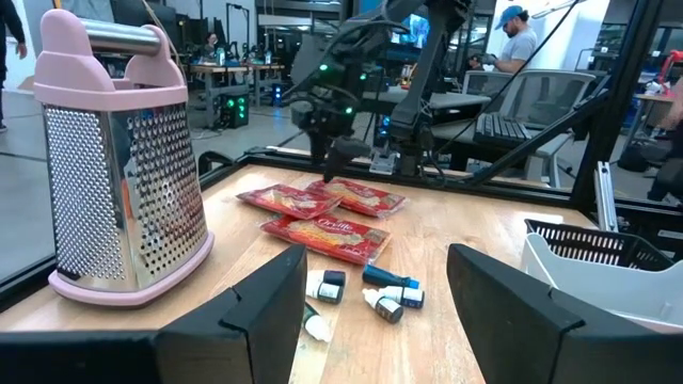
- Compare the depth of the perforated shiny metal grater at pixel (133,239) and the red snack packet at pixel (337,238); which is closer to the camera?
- The perforated shiny metal grater is nearer the lens.
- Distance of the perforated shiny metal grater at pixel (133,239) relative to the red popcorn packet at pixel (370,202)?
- 38.7 centimeters or so.
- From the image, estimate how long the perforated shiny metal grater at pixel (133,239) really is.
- Estimated 25.5 centimeters.
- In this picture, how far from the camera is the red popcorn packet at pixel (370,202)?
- It's about 61.4 centimeters away.
